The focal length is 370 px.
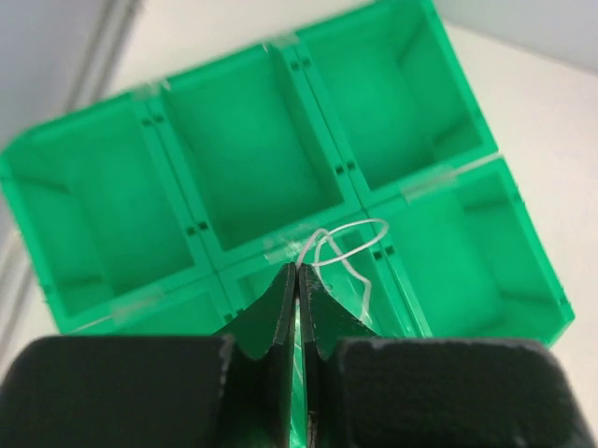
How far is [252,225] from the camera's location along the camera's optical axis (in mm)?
350

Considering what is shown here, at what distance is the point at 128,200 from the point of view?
34.3 cm

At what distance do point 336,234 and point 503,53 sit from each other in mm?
285

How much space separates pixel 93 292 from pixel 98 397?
322 millimetres

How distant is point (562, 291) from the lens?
0.285 metres

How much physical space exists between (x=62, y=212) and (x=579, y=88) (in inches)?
20.52

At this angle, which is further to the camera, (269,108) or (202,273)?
(269,108)

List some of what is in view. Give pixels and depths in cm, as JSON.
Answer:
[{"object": "green tray", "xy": [19, 187], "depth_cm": 27.1}]

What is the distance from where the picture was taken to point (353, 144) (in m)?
0.361

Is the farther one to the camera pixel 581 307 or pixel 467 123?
pixel 581 307

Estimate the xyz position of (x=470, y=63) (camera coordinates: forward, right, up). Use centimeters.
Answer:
(37.9, 17.7, 17.3)

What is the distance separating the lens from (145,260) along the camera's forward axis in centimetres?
34.1

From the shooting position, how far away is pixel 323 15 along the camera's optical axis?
373 mm

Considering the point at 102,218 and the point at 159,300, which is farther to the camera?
the point at 102,218

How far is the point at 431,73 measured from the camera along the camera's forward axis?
319 mm

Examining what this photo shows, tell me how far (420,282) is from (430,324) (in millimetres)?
41

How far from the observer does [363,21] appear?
0.330m

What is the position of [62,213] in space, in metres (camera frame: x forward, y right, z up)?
(0.308, -0.203, 0.014)
